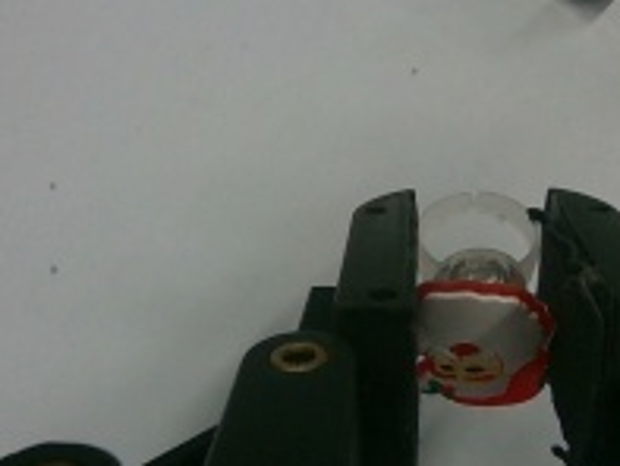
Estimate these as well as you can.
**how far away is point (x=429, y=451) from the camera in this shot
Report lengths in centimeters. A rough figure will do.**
Close to 13 cm.

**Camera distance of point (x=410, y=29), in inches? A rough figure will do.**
It's about 7 in away.

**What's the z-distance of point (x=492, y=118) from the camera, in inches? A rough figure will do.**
The depth is 6 in.

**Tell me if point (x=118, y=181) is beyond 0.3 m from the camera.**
No.

